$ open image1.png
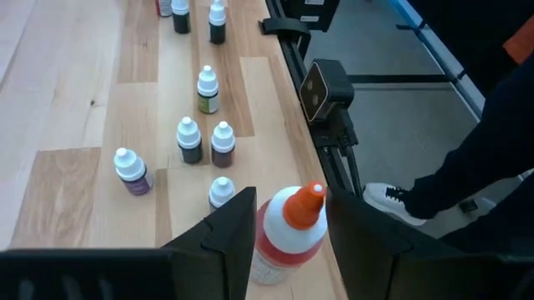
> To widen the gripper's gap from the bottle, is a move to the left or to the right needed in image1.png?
right
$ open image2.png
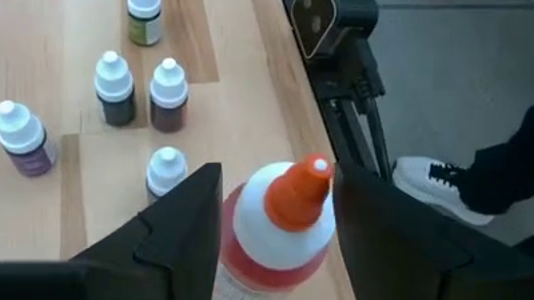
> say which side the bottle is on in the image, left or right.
left
